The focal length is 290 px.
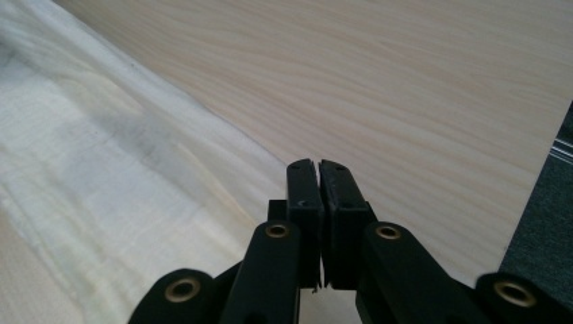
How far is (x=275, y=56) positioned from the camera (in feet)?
0.767

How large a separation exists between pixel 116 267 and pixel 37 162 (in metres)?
0.101

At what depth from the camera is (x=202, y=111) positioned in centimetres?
20.3

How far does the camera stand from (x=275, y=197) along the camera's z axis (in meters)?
0.161

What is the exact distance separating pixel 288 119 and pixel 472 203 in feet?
0.379

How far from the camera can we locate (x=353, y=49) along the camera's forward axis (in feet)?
0.764

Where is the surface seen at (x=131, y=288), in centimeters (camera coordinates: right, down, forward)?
(-7.3, 6.0, 13.9)

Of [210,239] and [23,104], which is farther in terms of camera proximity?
[23,104]

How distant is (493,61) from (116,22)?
32.8cm

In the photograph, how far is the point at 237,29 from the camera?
0.259 m

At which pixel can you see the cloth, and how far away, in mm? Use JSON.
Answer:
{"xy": [102, 168], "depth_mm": 180}

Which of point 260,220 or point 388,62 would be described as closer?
point 260,220

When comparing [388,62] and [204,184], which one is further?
[388,62]

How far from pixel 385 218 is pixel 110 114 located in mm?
195

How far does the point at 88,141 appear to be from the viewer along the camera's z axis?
194mm

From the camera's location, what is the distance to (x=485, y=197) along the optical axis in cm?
15.3

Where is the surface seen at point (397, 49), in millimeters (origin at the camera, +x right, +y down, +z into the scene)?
(89, -90, 230)

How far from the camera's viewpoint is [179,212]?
16.0 cm
